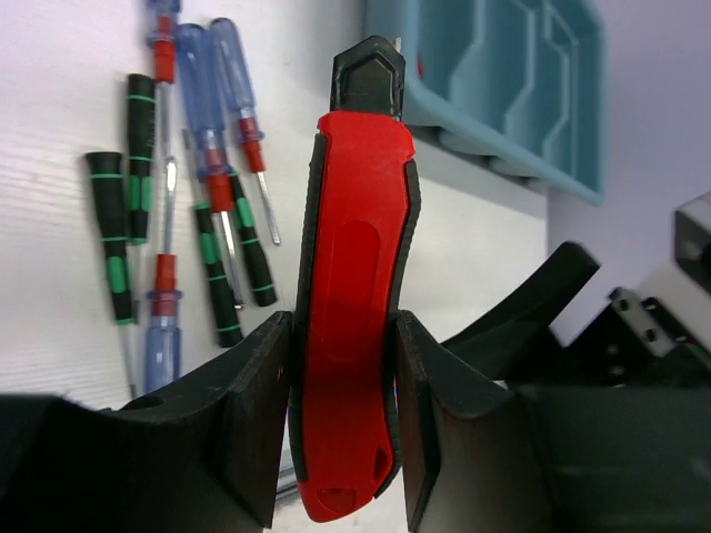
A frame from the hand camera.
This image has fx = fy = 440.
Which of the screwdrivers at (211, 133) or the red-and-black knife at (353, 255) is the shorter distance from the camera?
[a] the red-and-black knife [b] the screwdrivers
[a] the red-and-black knife
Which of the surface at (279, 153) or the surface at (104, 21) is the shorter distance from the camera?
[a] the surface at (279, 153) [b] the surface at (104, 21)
[b] the surface at (104, 21)
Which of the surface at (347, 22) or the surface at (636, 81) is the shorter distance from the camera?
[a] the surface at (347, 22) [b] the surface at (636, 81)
[a] the surface at (347, 22)
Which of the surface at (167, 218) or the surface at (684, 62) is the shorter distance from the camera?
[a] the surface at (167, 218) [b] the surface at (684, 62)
[a] the surface at (167, 218)
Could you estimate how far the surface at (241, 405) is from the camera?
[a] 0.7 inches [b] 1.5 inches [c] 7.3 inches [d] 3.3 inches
[d] 3.3 inches
